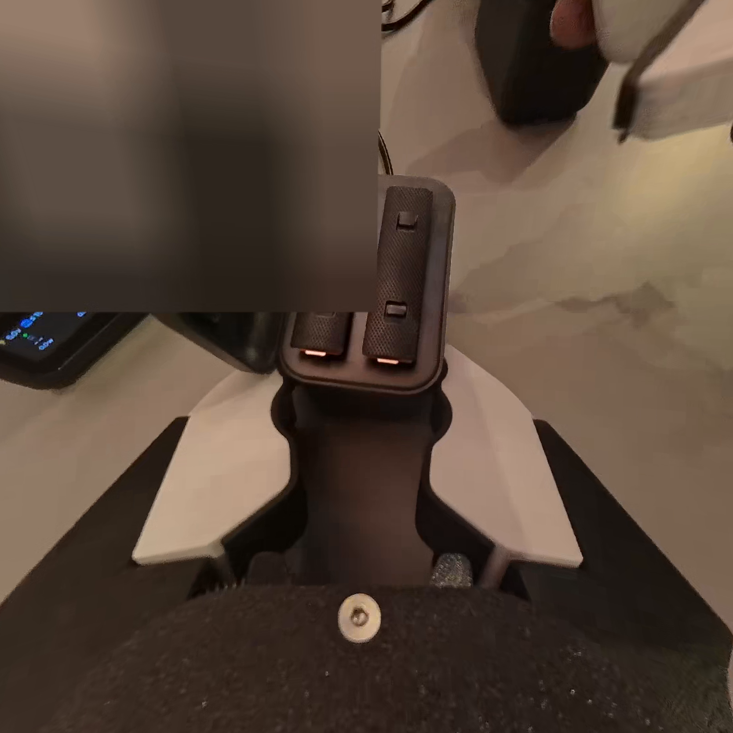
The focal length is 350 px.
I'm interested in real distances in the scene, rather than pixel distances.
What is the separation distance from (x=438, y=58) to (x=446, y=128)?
5.4 cm

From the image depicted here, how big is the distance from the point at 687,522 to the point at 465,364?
10.3 centimetres

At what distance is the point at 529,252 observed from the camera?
166mm

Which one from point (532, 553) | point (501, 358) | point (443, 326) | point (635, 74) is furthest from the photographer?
point (501, 358)

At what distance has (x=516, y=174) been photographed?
181mm

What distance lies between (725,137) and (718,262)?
0.248 ft

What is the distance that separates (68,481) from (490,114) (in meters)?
0.27

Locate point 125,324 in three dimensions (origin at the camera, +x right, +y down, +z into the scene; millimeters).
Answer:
(-106, -18, 156)

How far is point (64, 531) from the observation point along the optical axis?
135 millimetres

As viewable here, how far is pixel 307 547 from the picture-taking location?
130 millimetres

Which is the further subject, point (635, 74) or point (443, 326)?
point (443, 326)

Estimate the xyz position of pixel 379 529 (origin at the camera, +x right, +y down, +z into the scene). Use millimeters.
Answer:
(5, 61, 131)

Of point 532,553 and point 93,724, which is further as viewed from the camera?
point 532,553

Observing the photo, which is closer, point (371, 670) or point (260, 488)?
point (371, 670)

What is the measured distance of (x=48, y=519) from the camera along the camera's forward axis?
137 mm

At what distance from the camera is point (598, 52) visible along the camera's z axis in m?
0.16

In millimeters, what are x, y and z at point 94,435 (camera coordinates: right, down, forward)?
(-114, 29, 147)

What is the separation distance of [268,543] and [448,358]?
7.6 cm

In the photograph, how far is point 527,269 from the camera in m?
0.16

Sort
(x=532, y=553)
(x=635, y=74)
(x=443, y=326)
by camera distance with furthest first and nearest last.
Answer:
(x=443, y=326) > (x=532, y=553) > (x=635, y=74)

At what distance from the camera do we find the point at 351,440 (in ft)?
0.47

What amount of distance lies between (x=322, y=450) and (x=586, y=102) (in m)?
0.21

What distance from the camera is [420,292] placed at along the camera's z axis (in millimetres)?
101
